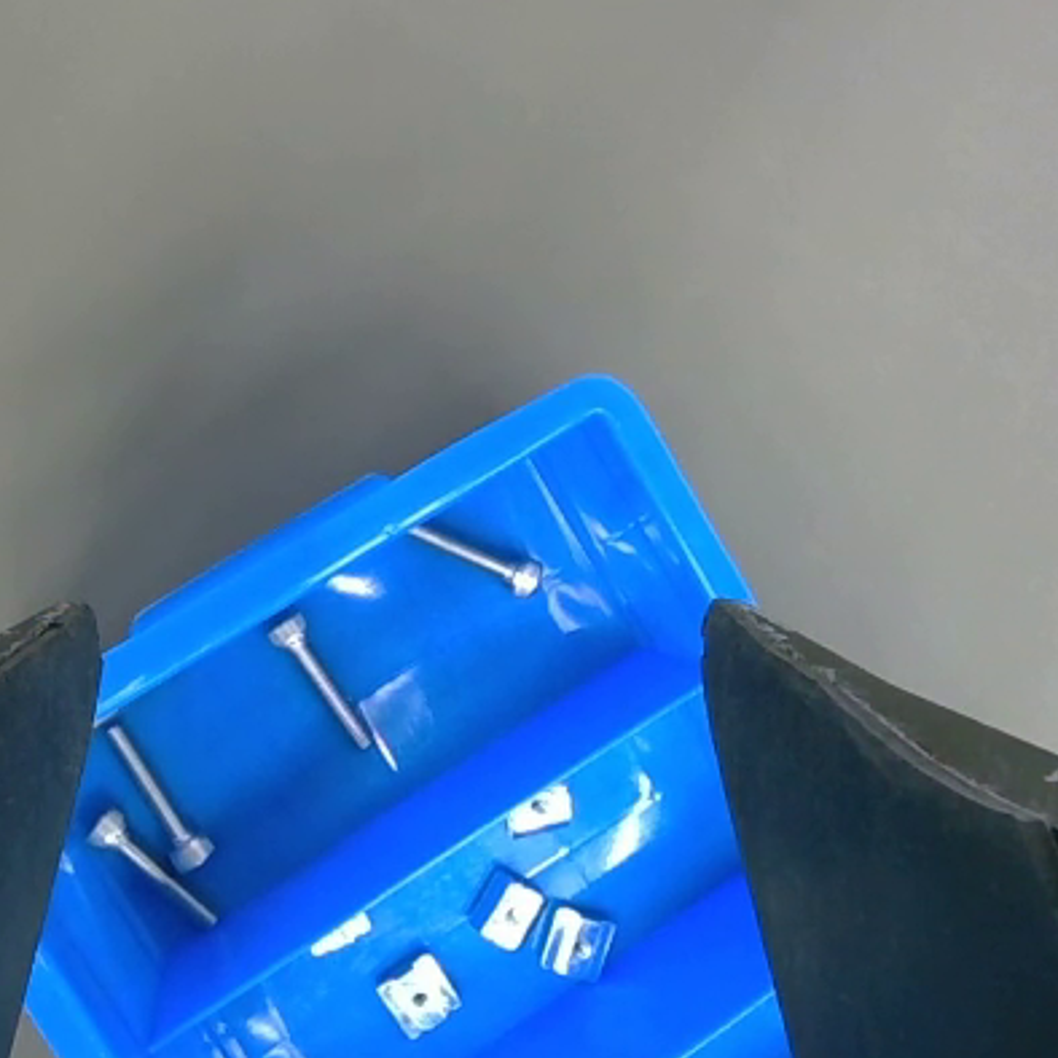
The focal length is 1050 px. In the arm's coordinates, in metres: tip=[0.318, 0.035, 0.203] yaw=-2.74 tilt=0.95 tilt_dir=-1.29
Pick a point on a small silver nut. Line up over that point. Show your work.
Small silver nut: pixel (194, 852)
Spot straight below the gripper: (305, 594)
Offset right in the picture ~ -0.032 m
Offset up in the picture ~ -0.076 m
Picture right, in the arm's axes = (cos(yaw), sin(yaw)) = (cos(-2.74), sin(-2.74)) = (-0.920, -0.391)
Picture up, in the arm's axes = (-sin(yaw), cos(yaw)) = (0.391, -0.920)
Move = offset right * picture right + offset up * picture up = -0.032 * (-0.920, -0.391) + (-0.076) * (0.391, -0.920) = (0.000, 0.082) m
Goal = tip + move = (0.318, 0.035) + (0.000, 0.082) = (0.318, 0.117) m
Distance to move = sqrt(0.000**2 + 0.082**2) = 0.082 m
Already lined up (within 0.02 m)? 0.082 >= 0.02, so no
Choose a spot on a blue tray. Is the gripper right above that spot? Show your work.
Blue tray: pixel (350, 868)
Spot straight below the gripper: (305, 594)
Offset right in the picture ~ 0.012 m
Offset up in the picture ~ -0.079 m
Picture right, in the arm's axes = (cos(yaw), sin(yaw)) = (cos(-2.74), sin(-2.74)) = (-0.920, -0.391)
Picture up, in the arm's axes = (-sin(yaw), cos(yaw)) = (0.391, -0.920)
Move = offset right * picture right + offset up * picture up = 0.012 * (-0.920, -0.391) + (-0.079) * (0.391, -0.920) = (-0.042, 0.068) m
Goal = tip + move = (0.318, 0.035) + (-0.042, 0.068) = (0.276, 0.103) m
Distance to move = sqrt((-0.042)**2 + 0.068**2) = 0.080 m
Lined up (within 0.02 m)? 0.080 >= 0.02, so no
